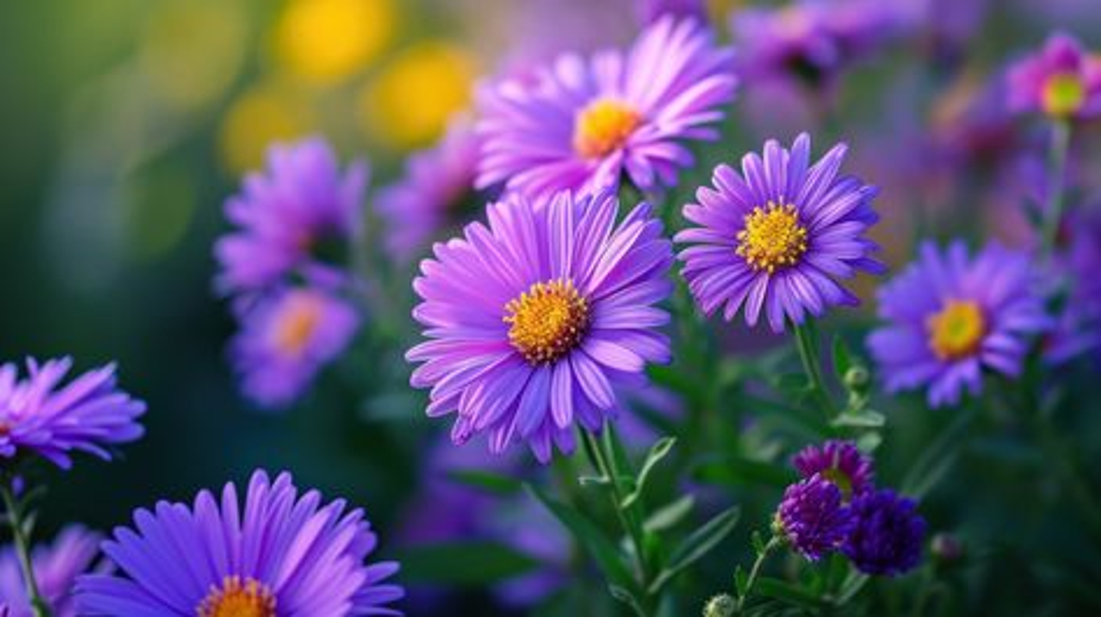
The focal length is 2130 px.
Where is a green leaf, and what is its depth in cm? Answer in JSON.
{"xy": [464, 564], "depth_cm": 36.3}
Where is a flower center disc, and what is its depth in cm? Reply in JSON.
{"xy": [548, 320], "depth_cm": 29.4}
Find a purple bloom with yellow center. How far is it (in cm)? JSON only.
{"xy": [541, 320], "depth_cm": 29.5}
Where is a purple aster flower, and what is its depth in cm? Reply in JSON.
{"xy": [243, 559], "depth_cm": 28.8}
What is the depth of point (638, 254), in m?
0.288
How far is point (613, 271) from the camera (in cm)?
29.0
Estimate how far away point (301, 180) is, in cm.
40.9
